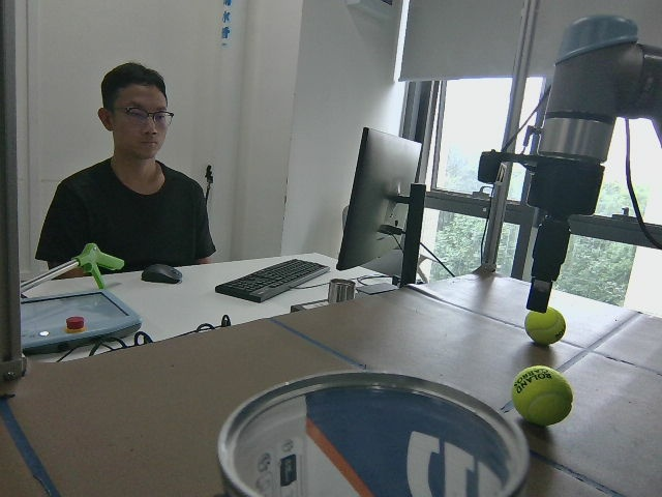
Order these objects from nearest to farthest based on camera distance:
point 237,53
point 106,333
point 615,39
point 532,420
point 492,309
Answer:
1. point 615,39
2. point 532,420
3. point 106,333
4. point 492,309
5. point 237,53

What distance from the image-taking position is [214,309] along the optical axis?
3.767 ft

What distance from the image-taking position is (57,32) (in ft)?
7.300

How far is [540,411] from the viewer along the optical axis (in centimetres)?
55.1

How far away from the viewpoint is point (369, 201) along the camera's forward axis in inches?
44.57

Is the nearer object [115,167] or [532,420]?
[532,420]

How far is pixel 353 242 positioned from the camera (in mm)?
1104

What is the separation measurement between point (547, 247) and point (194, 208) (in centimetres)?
130.1

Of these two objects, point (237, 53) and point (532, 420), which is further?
point (237, 53)

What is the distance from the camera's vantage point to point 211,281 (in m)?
1.375

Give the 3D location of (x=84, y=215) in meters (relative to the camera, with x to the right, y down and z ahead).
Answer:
(-0.697, -0.100, 1.356)

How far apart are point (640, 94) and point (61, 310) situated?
102.2 centimetres

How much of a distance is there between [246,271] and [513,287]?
0.789m

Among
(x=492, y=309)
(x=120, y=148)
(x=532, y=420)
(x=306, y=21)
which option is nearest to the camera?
(x=532, y=420)

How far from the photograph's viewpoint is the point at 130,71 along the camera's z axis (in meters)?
1.337

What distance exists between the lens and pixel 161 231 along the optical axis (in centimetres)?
149.3

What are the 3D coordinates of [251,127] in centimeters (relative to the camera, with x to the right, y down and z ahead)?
(-43.5, -67.5, 263.1)

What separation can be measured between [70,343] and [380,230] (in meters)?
0.743

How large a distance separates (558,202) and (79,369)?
0.584 m

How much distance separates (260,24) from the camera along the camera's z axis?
8.202 feet

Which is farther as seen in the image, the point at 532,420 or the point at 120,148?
the point at 120,148

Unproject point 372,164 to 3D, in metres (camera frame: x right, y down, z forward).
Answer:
(0.094, -0.197, 1.089)

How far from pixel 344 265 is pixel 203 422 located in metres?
0.632
